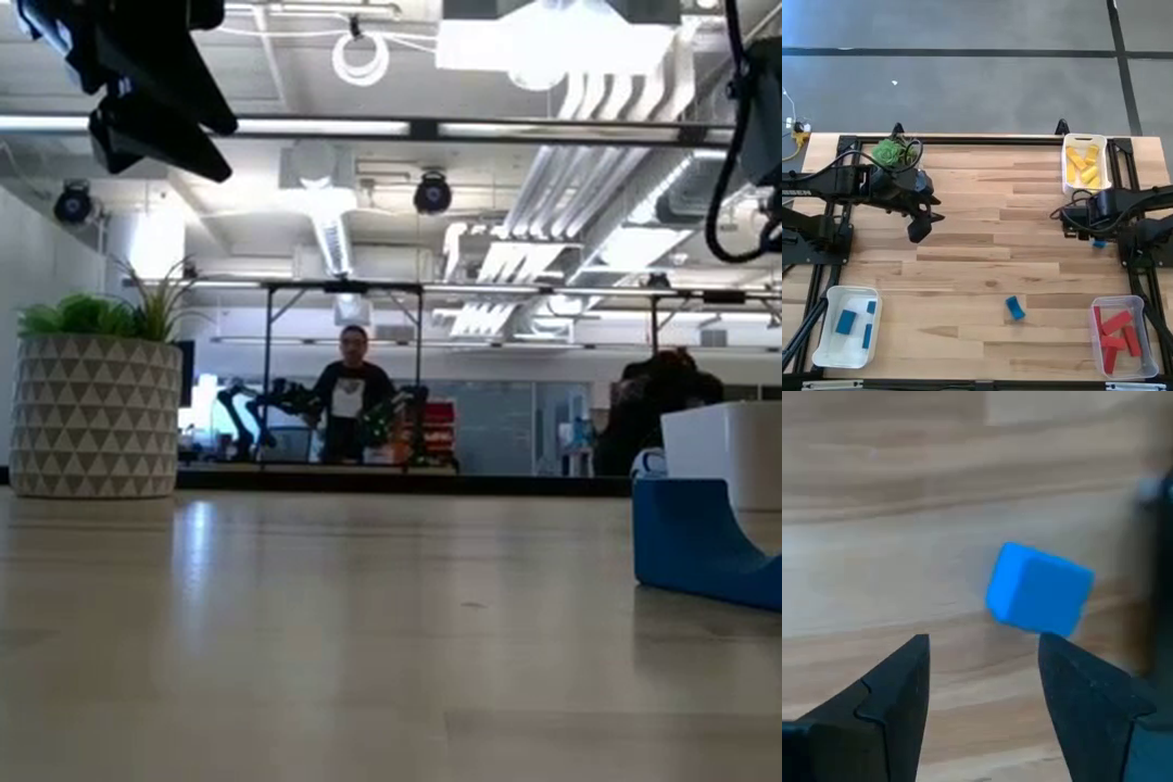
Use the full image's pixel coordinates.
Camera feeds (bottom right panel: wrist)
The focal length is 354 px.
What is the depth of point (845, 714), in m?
0.060
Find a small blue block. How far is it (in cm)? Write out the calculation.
Location: (1037, 589)
Edges: (992, 577), (1083, 606)
Apparent size = sqrt((1083 - 992)^2 + (606 - 577)^2) = 96 px
True size ≈ 4.3 cm
Depth = focal length * true size / apparent size = 354 * 4.3 / 96 = 15.9 cm
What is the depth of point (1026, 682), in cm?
19.5
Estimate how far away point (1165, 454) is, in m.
0.172
